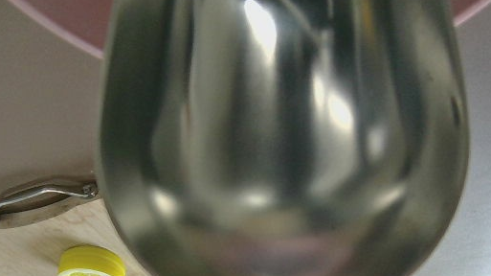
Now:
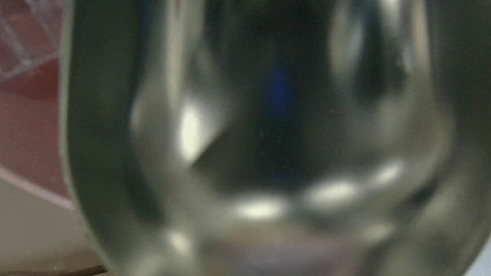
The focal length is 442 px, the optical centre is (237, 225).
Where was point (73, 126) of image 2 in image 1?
moved
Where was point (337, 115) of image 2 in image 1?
out of view
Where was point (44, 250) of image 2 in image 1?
[81, 153]
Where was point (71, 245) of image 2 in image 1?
hidden
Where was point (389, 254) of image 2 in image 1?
moved
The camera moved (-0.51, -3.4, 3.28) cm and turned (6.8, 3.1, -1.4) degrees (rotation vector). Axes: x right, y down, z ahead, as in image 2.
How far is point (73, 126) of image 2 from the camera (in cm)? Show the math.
Same point in image 1: it moved, so can't triangulate
Depth ≈ 10.8 cm
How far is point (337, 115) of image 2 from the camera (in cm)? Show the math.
Same point in image 1: out of view, so can't triangulate
Depth ≈ 12.3 cm
